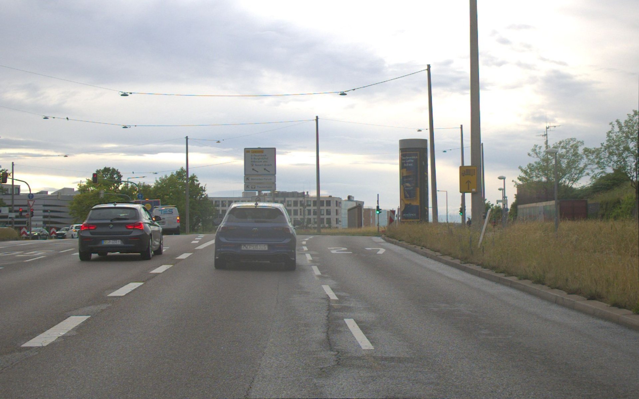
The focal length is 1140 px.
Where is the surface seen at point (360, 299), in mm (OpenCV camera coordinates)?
(612, 1480, 16330)

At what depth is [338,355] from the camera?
10368 millimetres

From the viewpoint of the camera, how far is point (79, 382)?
8.81m

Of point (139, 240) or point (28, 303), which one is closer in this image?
point (28, 303)

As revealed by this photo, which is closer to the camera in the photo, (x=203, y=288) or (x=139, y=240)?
(x=203, y=288)

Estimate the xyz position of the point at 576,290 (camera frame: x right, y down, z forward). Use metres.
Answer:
(3.84, 1.40, 16.88)

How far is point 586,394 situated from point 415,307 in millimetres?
6851

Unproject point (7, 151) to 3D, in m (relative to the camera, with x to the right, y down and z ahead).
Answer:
(-20.42, -2.86, 75.09)

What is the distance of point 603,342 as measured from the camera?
11595mm

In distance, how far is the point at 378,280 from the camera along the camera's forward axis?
66.4 feet

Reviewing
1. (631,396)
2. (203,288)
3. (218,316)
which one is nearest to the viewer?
(631,396)

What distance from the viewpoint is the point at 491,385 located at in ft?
29.1

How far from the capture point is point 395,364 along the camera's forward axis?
989 centimetres

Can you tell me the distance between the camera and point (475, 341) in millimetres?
11342

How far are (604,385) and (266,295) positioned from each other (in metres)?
8.42

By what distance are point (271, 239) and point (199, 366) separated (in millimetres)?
13369

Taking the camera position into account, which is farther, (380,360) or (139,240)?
(139,240)

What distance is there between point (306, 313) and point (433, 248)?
18142 millimetres

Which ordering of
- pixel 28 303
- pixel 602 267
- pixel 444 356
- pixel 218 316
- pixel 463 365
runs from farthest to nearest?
pixel 602 267
pixel 28 303
pixel 218 316
pixel 444 356
pixel 463 365

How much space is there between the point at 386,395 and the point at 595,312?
279 inches

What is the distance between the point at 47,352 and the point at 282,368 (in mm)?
2248

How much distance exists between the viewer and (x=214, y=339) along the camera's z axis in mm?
11410

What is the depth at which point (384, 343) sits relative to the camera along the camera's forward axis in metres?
11.3
